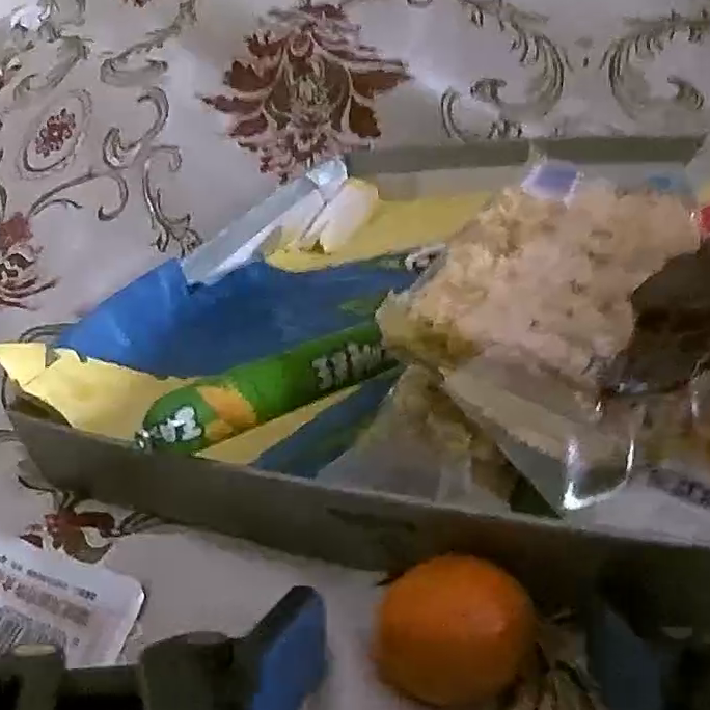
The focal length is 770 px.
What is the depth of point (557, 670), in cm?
15.4
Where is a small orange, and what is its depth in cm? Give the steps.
Location: (457, 622)
Edge pixels: (380, 607), (530, 657)
Span in the image = √((530 - 380)² + (657 - 607)²) = 158 px
Actual span ≈ 3.4 cm
Distance from the camera = focal length × actual span / span in the image = 770 × 3.4 / 158 = 16.6 cm
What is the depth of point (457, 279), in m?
0.206
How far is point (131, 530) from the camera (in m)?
0.214
